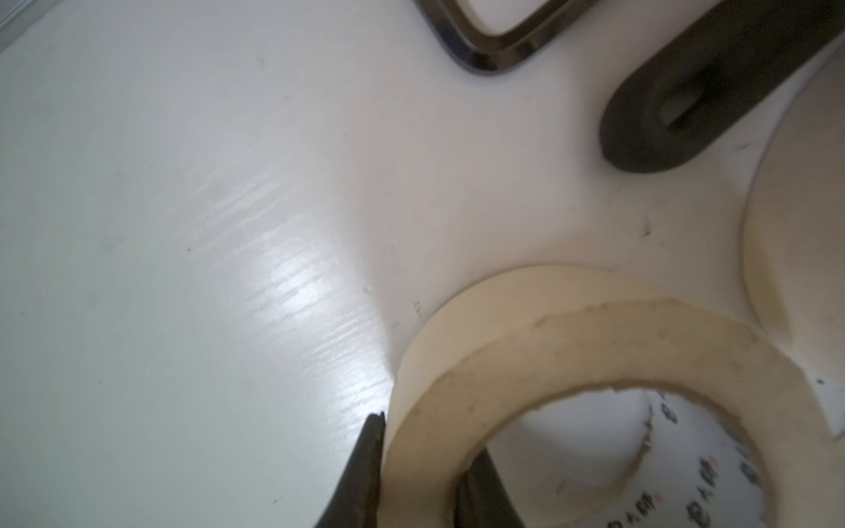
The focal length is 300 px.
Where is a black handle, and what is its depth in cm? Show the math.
Position in the image: (705, 79)
Edges: (684, 31), (750, 109)
Span in the image = √((750 - 684)² + (109 - 31)²) = 102 px
Real span ≈ 2.5 cm
Depth = focal length · real span / span in the image = 300 · 2.5 / 102 = 7.4 cm
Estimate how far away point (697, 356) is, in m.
0.06
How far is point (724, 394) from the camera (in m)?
0.07
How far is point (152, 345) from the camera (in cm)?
11.0
